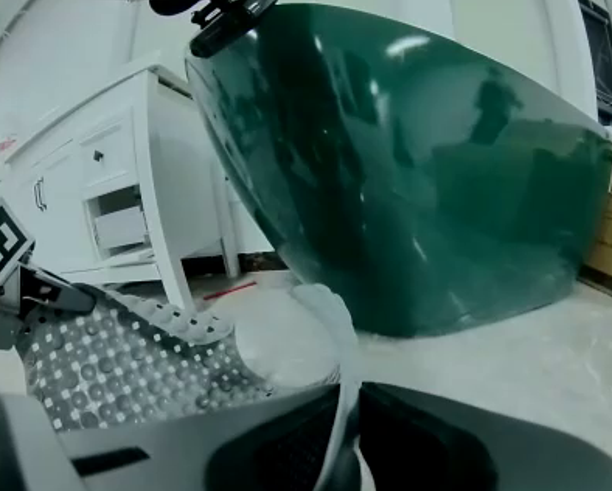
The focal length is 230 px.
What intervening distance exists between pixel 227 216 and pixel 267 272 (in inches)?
12.30

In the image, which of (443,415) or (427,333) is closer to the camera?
(443,415)

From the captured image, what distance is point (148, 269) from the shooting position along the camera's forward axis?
0.683 meters

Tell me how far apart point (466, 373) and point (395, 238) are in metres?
0.290

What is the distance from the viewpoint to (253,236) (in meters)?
1.100

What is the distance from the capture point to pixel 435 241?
369mm

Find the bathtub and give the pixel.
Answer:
[415, 159]

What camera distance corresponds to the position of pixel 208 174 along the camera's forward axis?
0.988 metres

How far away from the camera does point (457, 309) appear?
42.7cm

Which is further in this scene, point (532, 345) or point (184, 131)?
point (184, 131)

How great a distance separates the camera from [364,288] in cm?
45.4

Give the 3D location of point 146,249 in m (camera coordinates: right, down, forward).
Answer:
(-0.490, 0.005, 0.683)

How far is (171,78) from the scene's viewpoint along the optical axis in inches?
25.13

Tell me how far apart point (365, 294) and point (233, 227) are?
0.817m

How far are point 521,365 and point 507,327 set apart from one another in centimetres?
14.9

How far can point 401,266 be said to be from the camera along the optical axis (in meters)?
0.398

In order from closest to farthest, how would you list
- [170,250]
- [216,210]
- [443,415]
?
[443,415] < [170,250] < [216,210]

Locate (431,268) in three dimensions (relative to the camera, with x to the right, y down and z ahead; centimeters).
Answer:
(22.8, 4.0, 39.0)
